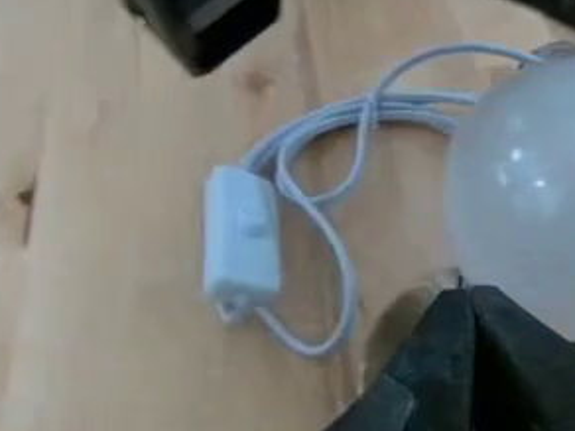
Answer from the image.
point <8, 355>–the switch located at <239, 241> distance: 9.4 cm
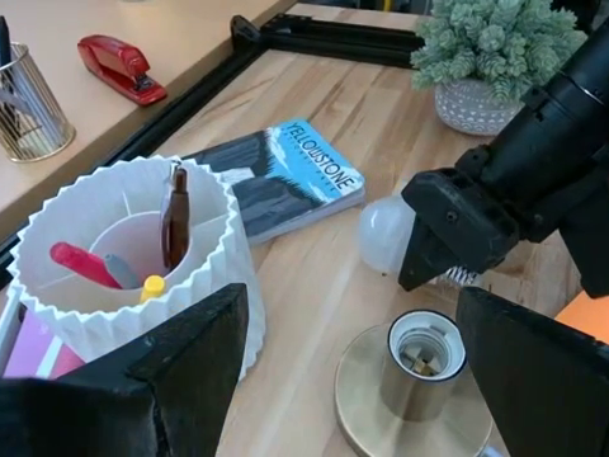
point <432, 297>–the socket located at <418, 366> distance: 9.9 cm
